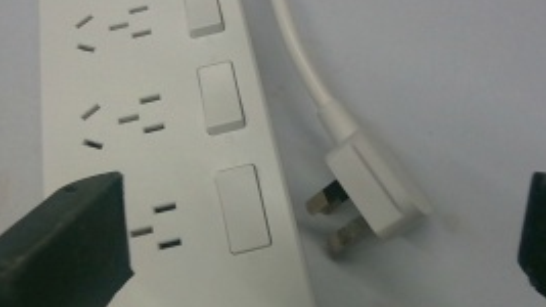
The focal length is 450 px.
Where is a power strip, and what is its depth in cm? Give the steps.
Position in the image: (154, 107)
Opposite edges: (46, 162), (277, 155)
Span in pixels = √((277 - 46)² + (162 - 155)²) = 231 px
Actual span ≈ 8.6 cm
Distance = focal length · actual span / span in pixels = 450 · 8.6 / 231 = 16.8 cm
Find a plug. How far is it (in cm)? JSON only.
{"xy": [377, 185], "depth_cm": 14.1}
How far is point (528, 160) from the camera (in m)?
0.176
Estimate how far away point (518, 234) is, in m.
0.166
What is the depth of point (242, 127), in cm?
16.2
